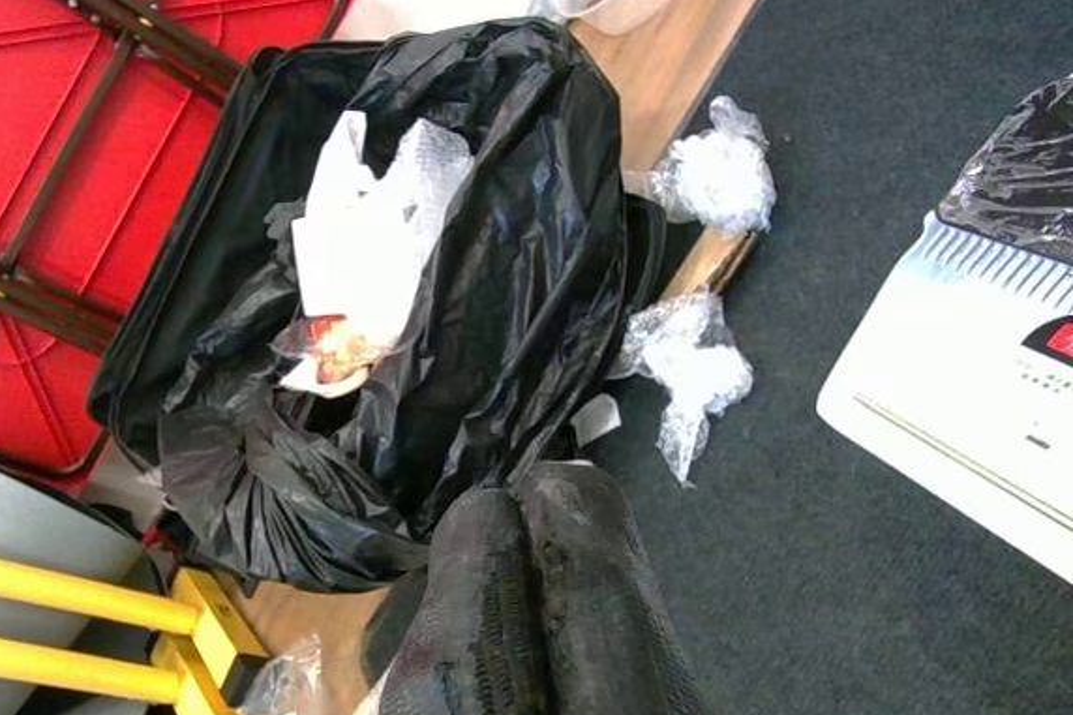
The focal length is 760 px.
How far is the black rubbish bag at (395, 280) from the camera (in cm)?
61.4
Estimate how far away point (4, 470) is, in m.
1.004
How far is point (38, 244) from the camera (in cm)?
100.5
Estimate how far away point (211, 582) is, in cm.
109.3
